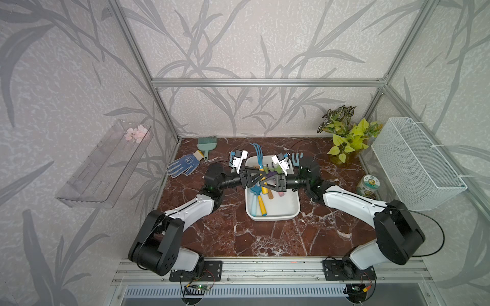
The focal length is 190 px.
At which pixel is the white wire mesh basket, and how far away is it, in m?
(418, 186), 0.944 m
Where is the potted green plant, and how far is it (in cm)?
(350, 138), 90.2 cm
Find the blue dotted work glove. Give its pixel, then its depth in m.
(189, 162), 1.099 m
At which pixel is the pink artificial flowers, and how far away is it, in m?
(140, 134), 0.769 m
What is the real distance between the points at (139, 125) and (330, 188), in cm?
77.4
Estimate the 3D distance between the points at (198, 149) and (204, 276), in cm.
68.4
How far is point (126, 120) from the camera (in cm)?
81.8
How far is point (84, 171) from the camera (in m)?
0.611
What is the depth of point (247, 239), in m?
0.829
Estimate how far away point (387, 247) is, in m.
0.457
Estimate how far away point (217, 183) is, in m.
0.667
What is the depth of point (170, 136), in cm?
120.1
